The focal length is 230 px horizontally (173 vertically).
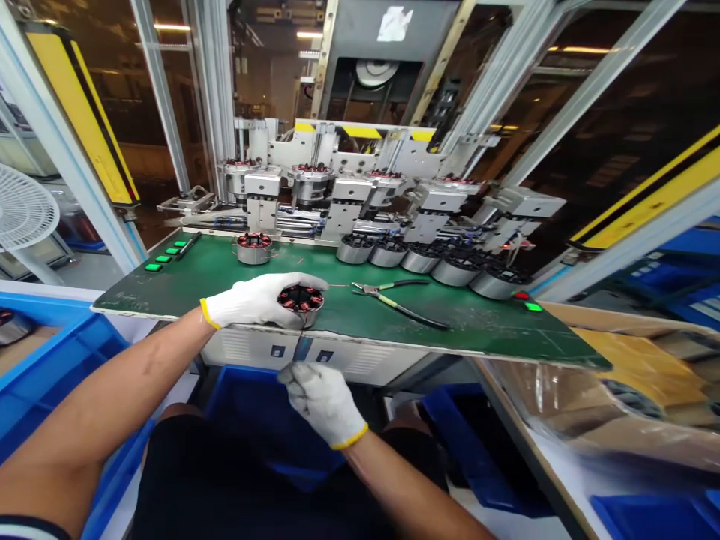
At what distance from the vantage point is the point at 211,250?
16.58 inches

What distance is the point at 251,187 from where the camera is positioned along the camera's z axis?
37.4 cm

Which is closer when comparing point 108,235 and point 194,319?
point 194,319

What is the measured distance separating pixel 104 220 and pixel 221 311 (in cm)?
37.1

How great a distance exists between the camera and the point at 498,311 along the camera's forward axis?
478 millimetres

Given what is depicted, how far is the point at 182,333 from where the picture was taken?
21.0cm

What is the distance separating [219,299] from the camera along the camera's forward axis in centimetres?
24.3

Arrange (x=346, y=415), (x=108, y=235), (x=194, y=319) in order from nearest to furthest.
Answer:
(x=194, y=319) < (x=346, y=415) < (x=108, y=235)

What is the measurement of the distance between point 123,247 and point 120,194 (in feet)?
0.517

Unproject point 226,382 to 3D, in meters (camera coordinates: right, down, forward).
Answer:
(-0.501, 0.583, 0.800)

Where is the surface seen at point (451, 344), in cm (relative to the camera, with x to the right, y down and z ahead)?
(11.5, 13.3, 37.5)

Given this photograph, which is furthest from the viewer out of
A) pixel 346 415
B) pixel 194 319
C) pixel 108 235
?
pixel 108 235

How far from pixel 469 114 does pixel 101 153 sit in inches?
44.51

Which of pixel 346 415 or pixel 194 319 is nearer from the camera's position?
pixel 194 319

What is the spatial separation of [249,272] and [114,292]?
0.729 ft

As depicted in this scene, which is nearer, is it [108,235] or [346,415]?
[346,415]

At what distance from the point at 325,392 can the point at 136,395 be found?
0.210m

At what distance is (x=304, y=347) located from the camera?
74.9 cm

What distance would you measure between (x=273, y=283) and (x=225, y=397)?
2.883 ft

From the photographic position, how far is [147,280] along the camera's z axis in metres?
0.303

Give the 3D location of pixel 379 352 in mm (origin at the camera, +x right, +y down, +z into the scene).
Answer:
(50, 323, 752)

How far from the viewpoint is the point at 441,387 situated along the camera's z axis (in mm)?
804

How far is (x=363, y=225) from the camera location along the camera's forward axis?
52.2 cm
